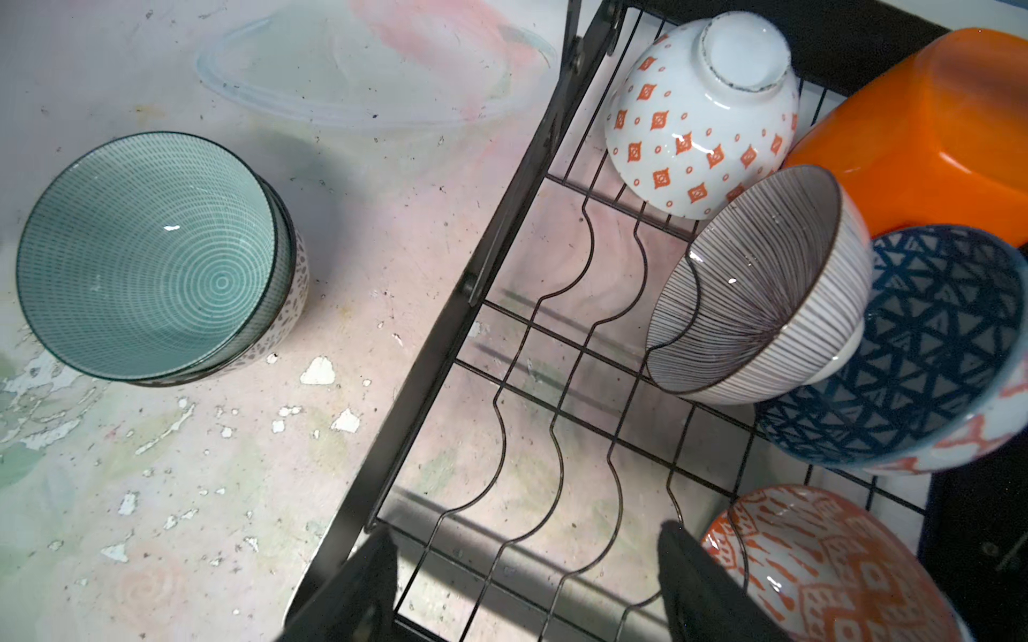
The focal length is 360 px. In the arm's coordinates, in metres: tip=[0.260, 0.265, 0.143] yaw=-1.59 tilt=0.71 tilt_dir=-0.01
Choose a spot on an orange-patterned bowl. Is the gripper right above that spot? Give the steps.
Orange-patterned bowl: pixel (824, 560)
Where the gripper would land: (521, 477)
Gap right in the image ≈ 0.151 m
Gap up in the image ≈ -0.034 m
Image right, in the arm's axes = (cos(yaw), sin(yaw)) = (cos(-1.59), sin(-1.59)) = (-0.019, -1.000)
Image up, in the arm's axes = (-sin(yaw), cos(yaw)) = (1.000, -0.019)
Move = gap right · image right + gap up · image up = 0.151 · (-0.019, -1.000) + (-0.034) · (1.000, -0.019) = (-0.037, -0.150) m
Goal = tip + move = (0.260, 0.265) + (-0.037, -0.150) = (0.223, 0.115) m
Distance to move = √((-0.037)² + (-0.150)²) = 0.154 m
Lined up (within 0.02 m)? 0.154 ≥ 0.02, so no
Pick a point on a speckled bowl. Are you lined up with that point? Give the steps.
Speckled bowl: pixel (295, 295)
Where the gripper would land: (521, 477)
Gap right in the image ≈ -0.118 m
Gap up in the image ≈ 0.092 m
Image right, in the arm's axes = (cos(yaw), sin(yaw)) = (cos(-1.59), sin(-1.59)) = (-0.019, -1.000)
Image up, in the arm's axes = (-sin(yaw), cos(yaw)) = (1.000, -0.019)
Move = gap right · image right + gap up · image up = -0.118 · (-0.019, -1.000) + 0.092 · (1.000, -0.019) = (0.094, 0.116) m
Goal = tip + move = (0.260, 0.265) + (0.094, 0.116) = (0.354, 0.381) m
Distance to move = √(0.094² + 0.116²) = 0.149 m
Lined up (within 0.02 m)? 0.149 ≥ 0.02, so no
